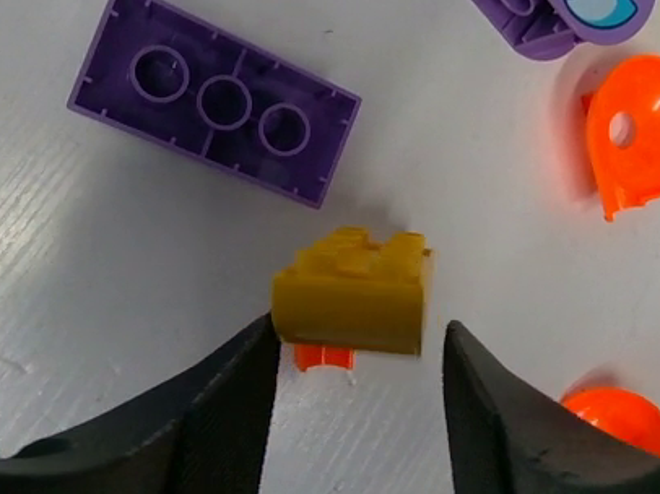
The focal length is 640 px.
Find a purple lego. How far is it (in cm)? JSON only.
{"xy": [166, 78], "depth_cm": 15.0}
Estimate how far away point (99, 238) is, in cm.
16.7
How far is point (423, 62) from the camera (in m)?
0.20
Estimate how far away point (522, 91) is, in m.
0.21
